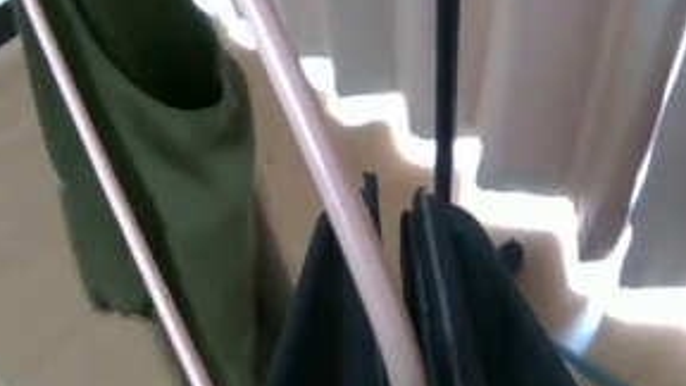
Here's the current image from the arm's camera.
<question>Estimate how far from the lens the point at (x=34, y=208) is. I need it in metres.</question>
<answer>1.40</answer>
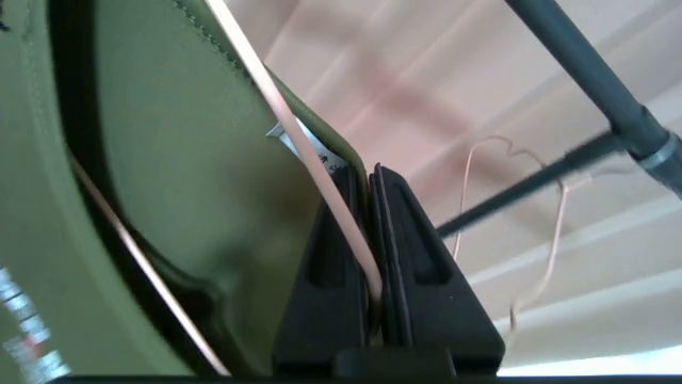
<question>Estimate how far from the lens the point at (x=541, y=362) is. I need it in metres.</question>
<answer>0.96</answer>
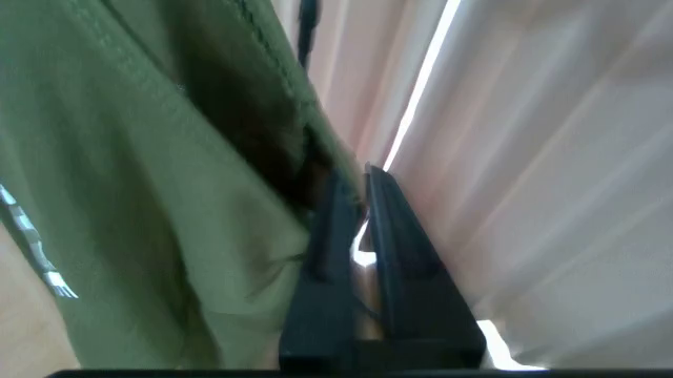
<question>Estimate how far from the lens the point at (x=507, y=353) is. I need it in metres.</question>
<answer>0.94</answer>
